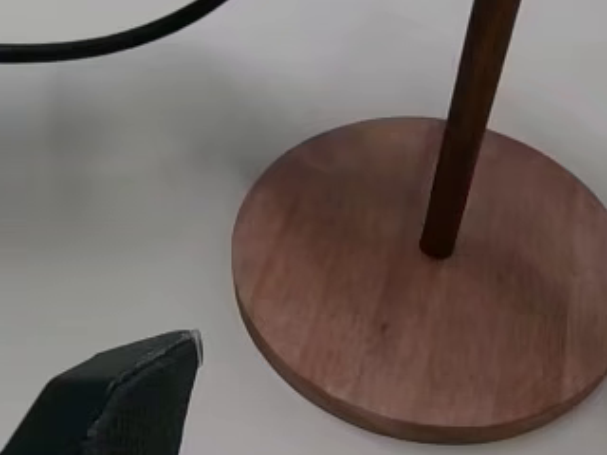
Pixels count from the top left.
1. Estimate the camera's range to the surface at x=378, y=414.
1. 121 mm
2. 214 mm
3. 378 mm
2.
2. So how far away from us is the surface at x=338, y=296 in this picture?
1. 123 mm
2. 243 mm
2.
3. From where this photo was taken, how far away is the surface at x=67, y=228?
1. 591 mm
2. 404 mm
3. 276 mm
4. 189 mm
3.
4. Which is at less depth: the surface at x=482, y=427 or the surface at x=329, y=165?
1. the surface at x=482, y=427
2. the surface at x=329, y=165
1.
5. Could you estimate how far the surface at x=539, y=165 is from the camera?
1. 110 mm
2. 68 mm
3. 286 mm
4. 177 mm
3.
